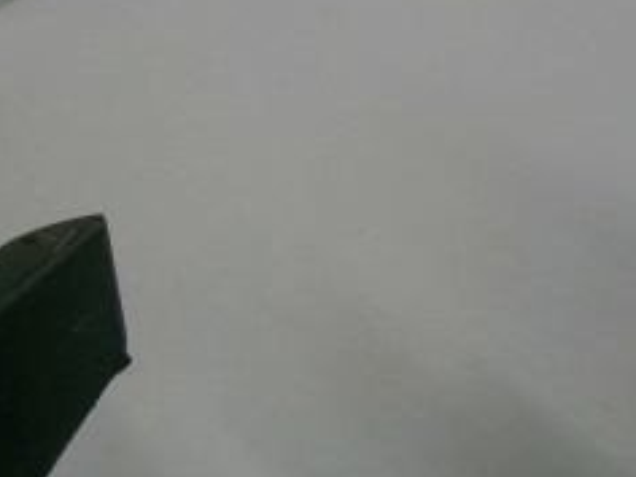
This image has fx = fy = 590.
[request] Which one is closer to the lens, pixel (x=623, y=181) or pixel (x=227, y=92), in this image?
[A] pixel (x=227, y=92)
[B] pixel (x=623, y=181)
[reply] [B]
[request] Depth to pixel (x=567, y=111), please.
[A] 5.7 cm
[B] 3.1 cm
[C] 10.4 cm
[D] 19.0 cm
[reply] [D]
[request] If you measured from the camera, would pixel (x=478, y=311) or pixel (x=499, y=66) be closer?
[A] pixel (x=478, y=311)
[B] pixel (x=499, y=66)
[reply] [A]
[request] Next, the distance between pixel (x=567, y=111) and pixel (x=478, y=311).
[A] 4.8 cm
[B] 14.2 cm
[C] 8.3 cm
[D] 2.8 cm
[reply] [C]
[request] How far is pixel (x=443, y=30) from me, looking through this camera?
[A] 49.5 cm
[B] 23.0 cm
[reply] [B]
